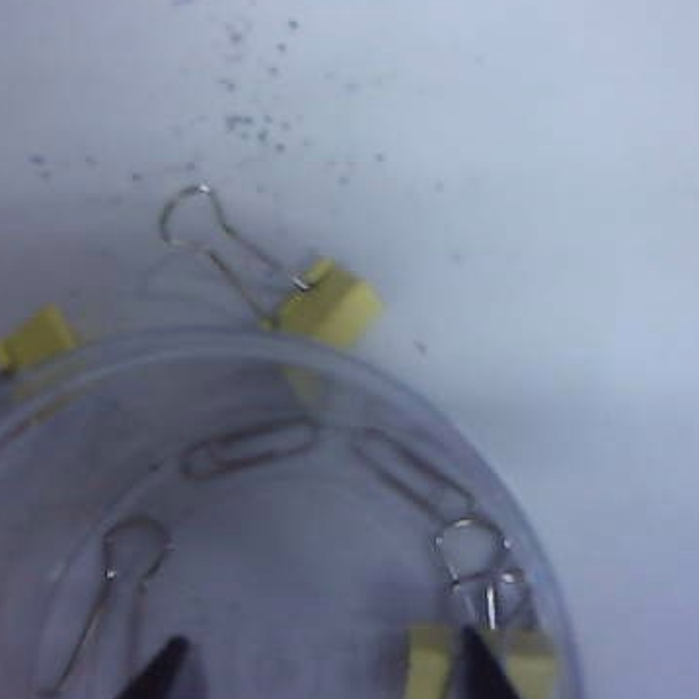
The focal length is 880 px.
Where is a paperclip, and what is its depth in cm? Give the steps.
Position in the image: (248, 448)
Edge pixels: (179, 467), (320, 428)
Span in pixels = √((320 − 179)² + (467 − 428)²) = 146 px
Actual span ≈ 3.0 cm
Distance from the camera = focal length × actual span / span in pixels = 880 × 3.0 / 146 = 18.1 cm
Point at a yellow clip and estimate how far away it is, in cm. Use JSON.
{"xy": [43, 335], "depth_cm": 18.1}
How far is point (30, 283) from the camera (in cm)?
19.6
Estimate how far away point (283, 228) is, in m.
0.20
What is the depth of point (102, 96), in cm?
21.0
